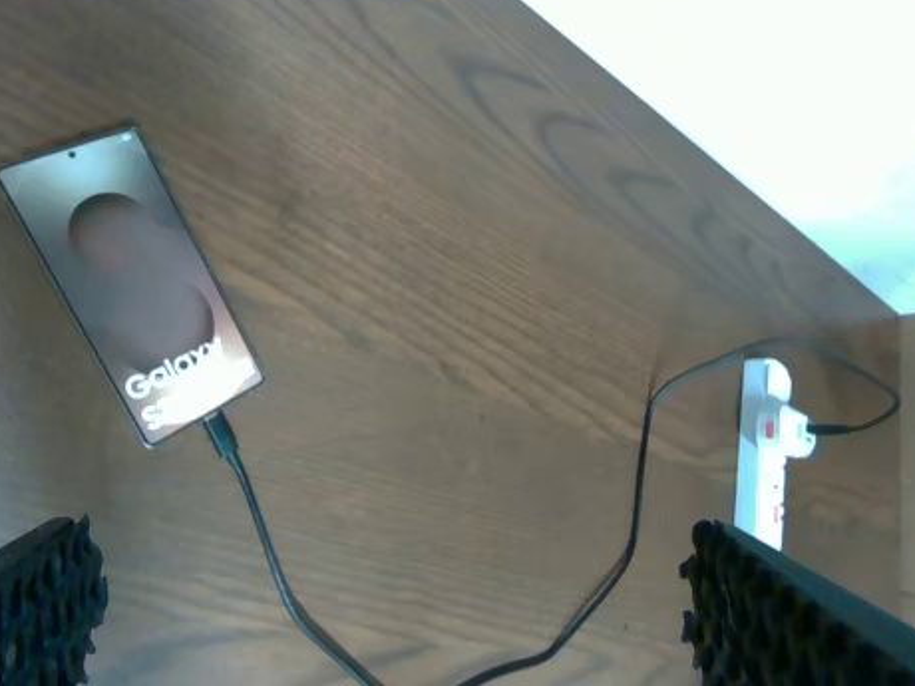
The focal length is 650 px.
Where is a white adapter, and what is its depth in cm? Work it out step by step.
Pixel: (774, 438)
Edge pixels: (738, 452), (807, 456)
Size in the image = sqrt((807 - 738)^2 + (456 - 452)^2) = 69 px
Actual size: about 6.9 cm
Depth = focal length * actual size / size in the image = 650 * 6.9 / 69 = 65.0 cm
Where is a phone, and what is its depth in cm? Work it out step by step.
Pixel: (90, 197)
Edge pixels: (63, 147), (206, 413)
Size in the image = sqrt((206 - 63)^2 + (413 - 147)^2) = 302 px
Actual size: about 16.1 cm
Depth = focal length * actual size / size in the image = 650 * 16.1 / 302 = 34.7 cm
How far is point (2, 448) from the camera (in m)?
0.315
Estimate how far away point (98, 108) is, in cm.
35.7
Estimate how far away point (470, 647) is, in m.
0.465
